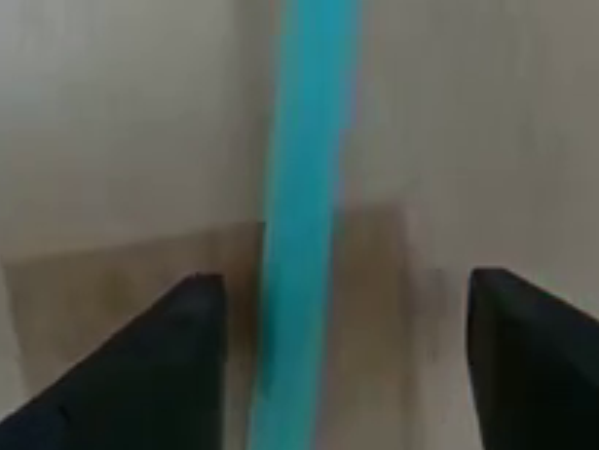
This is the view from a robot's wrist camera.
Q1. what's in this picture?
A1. A blurry wrist-camera view of a long teal object between two dark gripper fingers, over a beige and brown background.

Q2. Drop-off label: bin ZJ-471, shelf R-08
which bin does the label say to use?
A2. The label says bin ZJ-471.

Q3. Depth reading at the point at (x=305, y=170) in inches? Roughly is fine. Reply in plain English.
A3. Around 4 inches.

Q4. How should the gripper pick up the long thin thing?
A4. Gently, closing across its narrow sides.

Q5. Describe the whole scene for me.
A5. A blurry close-up shows a long, straight teal strip or stick running from the top of the view to the bottom. Behind it is a pale greyish-beige surface with a browner patch in the lower part. Dark gripper fingers come in at the lower left and lower right.

